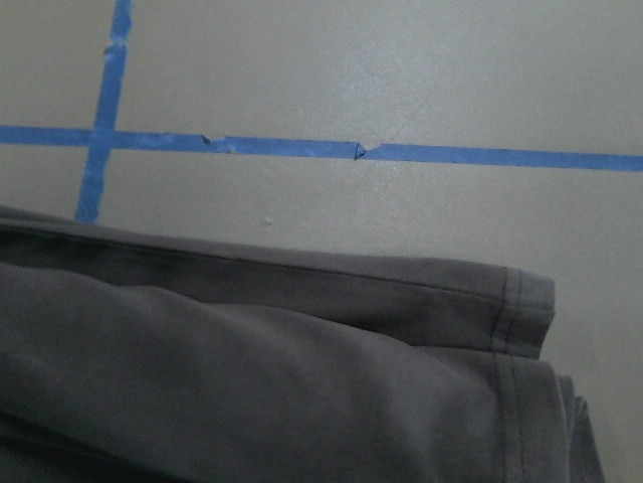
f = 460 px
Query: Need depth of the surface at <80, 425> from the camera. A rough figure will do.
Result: 16 cm
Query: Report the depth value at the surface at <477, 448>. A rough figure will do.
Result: 17 cm
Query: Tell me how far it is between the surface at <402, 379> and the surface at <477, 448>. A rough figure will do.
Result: 4 cm
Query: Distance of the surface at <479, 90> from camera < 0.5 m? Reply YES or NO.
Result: YES
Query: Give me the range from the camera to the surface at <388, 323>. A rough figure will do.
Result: 20 cm
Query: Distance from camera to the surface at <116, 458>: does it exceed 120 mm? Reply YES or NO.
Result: YES
